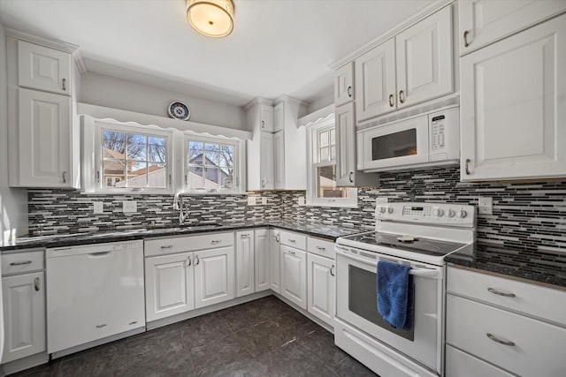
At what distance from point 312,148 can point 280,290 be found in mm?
1777

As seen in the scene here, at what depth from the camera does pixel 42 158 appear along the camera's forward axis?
1.99m

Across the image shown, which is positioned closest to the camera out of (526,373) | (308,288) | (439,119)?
(526,373)

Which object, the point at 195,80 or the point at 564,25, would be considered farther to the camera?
the point at 195,80

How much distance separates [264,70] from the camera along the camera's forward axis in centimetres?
248

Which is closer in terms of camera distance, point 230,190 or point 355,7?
point 355,7

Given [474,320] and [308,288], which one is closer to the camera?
[474,320]

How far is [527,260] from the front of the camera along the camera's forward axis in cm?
132

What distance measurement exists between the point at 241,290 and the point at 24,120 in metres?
2.43

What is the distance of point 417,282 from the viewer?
1431 mm

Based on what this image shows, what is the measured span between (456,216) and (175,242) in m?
2.36

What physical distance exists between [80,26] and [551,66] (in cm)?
296

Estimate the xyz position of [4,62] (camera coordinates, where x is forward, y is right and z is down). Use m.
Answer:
(1.85, -2.11, -0.96)

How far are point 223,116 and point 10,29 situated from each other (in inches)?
75.6

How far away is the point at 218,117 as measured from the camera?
127 inches

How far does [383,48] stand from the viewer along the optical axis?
194cm

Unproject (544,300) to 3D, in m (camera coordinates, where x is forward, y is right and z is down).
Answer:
(1.05, 1.12, 0.48)

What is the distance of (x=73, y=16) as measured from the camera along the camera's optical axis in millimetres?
1722

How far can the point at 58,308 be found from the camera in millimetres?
1826

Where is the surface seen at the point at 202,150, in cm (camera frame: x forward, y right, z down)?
(311, -103, -48)

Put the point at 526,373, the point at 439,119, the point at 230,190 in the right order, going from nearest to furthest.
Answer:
the point at 526,373 < the point at 439,119 < the point at 230,190

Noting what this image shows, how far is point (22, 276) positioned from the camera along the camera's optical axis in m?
1.72

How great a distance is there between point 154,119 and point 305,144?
5.98 feet
